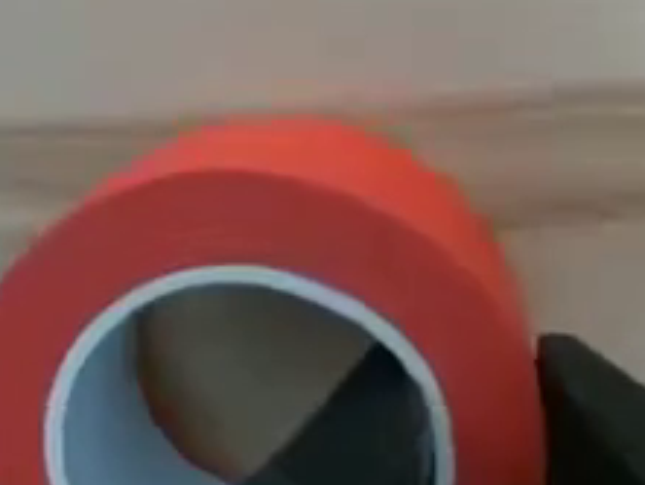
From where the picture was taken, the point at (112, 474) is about 4.6 in away.
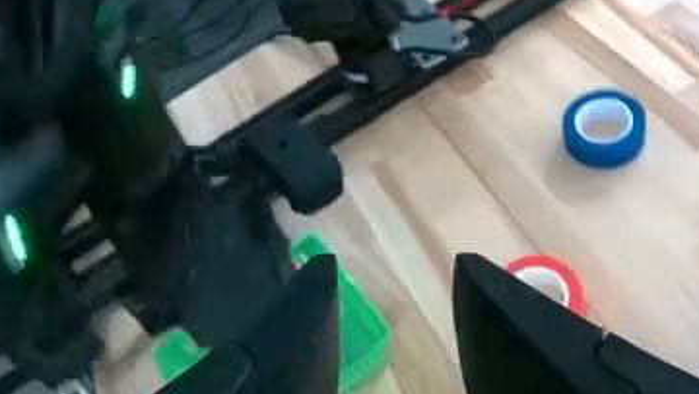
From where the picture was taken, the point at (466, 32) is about 23.5 in away.
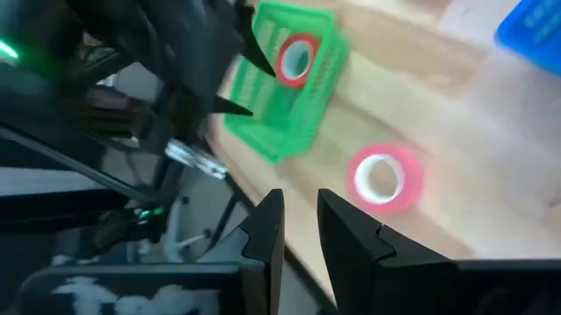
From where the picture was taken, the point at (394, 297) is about 2.1 in away.
